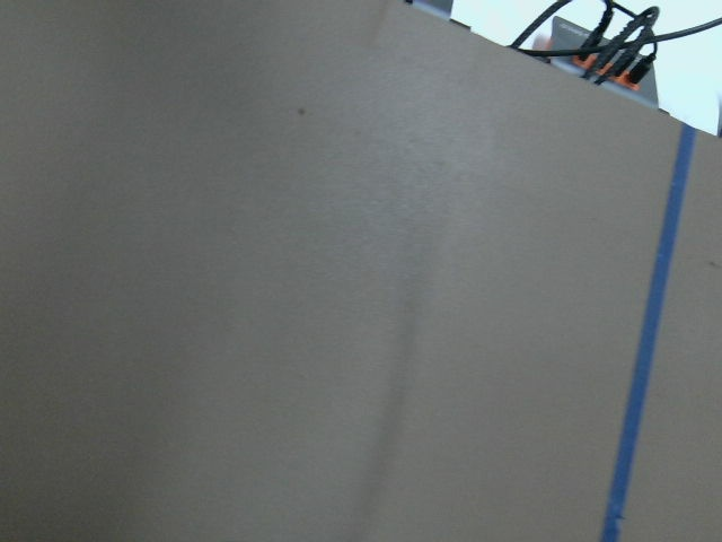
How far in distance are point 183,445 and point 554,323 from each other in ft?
0.619

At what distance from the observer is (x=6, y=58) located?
0.732ft

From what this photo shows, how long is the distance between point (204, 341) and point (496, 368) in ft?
0.461

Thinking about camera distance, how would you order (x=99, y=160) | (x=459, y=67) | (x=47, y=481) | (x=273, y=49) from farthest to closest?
(x=459, y=67), (x=273, y=49), (x=99, y=160), (x=47, y=481)

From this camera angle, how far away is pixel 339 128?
257 millimetres

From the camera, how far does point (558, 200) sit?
0.283 meters

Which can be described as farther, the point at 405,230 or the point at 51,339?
the point at 405,230

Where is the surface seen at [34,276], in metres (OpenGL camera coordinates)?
(-0.136, -0.003, -0.215)

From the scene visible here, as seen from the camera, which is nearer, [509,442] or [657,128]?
[509,442]

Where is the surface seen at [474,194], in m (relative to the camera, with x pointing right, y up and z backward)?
(0.058, 0.039, -0.270)

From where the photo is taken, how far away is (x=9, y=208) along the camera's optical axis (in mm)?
216

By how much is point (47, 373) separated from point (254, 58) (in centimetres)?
16.7

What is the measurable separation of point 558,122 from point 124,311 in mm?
243

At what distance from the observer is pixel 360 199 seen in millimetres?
255

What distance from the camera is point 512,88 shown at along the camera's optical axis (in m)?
0.285

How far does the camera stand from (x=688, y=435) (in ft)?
0.921

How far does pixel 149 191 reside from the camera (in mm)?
231

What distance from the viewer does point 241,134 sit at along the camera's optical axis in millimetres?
245

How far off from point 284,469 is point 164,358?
71 mm

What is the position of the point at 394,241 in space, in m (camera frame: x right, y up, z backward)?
(0.016, 0.014, -0.256)

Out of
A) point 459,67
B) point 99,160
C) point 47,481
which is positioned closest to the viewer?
point 47,481

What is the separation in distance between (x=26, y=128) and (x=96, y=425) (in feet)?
0.423
